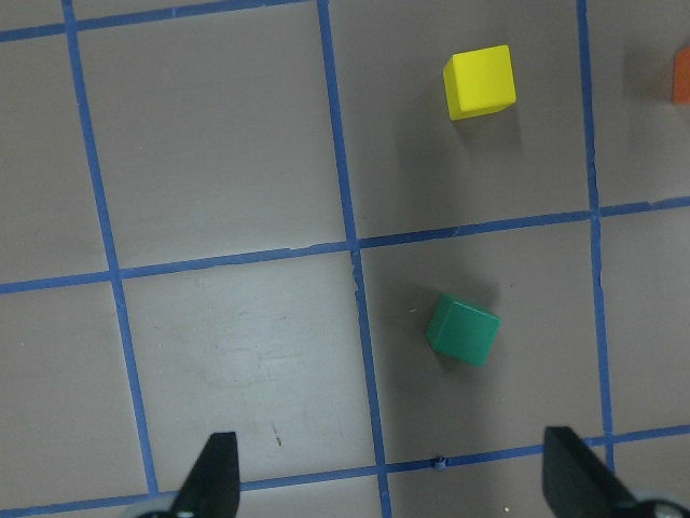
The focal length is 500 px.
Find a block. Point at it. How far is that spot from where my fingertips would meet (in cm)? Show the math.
Where the fingertips would meet: pixel (386, 440), depth ~ 16.0 cm
Block: pixel (478, 76), depth ~ 43.1 cm
Forward = object depth - fingertip depth = 43.1 - 16.0 = 27.1 cm
Right of the fingertips ~ 10.0 cm
Down from the fingertips ~ -21.7 cm
Total distance = sqrt(forward**2 + right**2 + down**2) = sqrt(27.1**2 + 10.0**2 + (-21.7)**2) = 36.1 cm
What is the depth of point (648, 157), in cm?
49.0
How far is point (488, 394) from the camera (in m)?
0.516
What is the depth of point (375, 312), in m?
0.504
